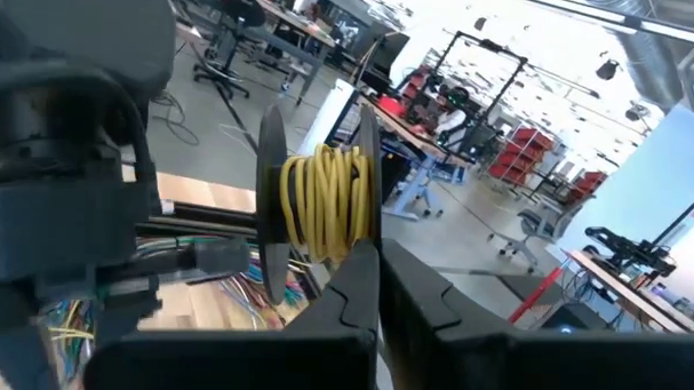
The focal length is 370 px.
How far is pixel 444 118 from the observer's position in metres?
3.310

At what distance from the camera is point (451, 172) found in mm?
3571

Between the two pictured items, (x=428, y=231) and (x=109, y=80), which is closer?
(x=109, y=80)

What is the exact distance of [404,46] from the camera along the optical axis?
3.818m

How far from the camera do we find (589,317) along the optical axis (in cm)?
235.2

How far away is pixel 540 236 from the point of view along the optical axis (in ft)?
13.707

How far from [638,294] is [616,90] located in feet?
9.439

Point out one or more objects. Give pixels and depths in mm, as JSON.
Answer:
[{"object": "coil", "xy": [326, 204], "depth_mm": 117}]

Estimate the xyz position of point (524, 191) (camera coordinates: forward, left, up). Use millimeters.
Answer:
(4734, -2250, 44)

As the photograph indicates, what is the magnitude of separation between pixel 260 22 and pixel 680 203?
4270mm

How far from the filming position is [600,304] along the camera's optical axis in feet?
8.455

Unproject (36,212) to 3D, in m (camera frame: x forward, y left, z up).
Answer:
(0.133, 0.115, -0.006)

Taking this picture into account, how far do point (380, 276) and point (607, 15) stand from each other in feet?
15.688

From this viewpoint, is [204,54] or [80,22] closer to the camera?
[80,22]

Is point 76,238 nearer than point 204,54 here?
Yes

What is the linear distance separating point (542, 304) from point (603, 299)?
17.11 inches

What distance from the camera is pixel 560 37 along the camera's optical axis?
14.298 ft

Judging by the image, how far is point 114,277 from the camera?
17.4 centimetres
